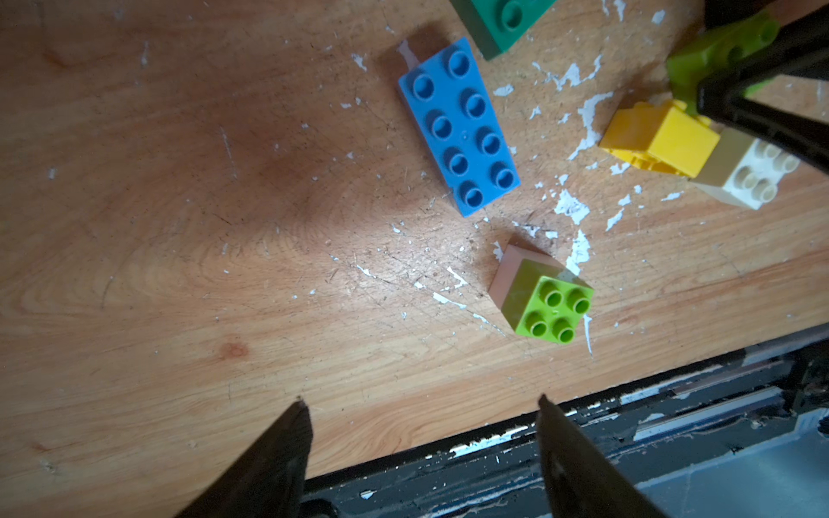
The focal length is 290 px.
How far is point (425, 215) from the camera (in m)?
0.16
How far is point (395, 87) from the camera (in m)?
0.14
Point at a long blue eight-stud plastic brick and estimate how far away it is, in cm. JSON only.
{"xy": [444, 90], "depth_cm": 12.0}
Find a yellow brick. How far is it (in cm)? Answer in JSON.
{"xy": [663, 141], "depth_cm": 12.7}
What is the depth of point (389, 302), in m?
0.17
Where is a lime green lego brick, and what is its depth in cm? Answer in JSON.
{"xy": [545, 308], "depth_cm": 14.3}
